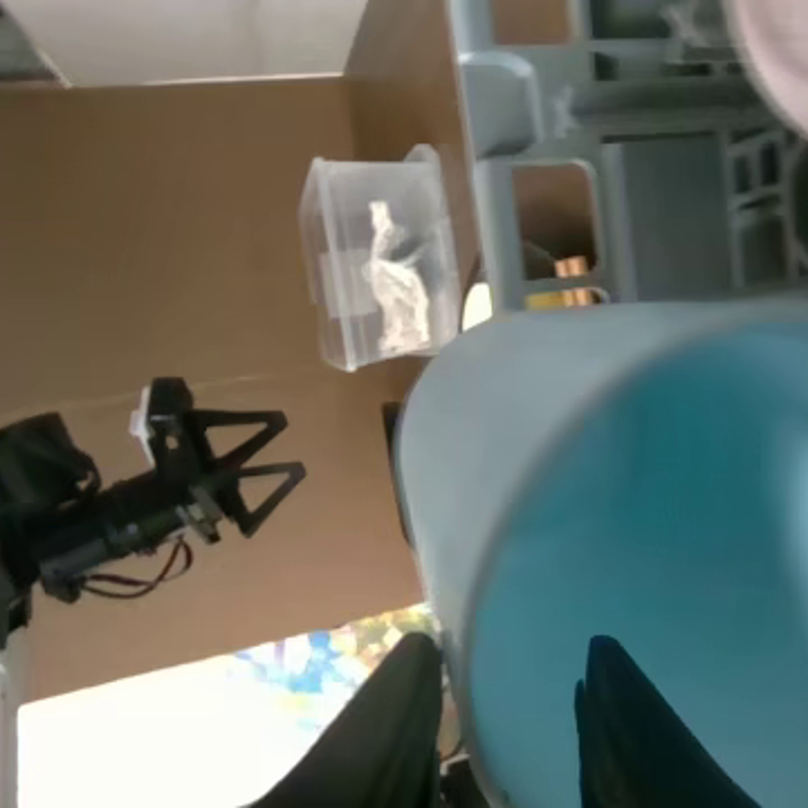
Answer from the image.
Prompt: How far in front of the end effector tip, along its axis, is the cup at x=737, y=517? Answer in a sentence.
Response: I'd say 48 mm.

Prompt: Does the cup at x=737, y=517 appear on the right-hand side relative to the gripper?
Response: yes

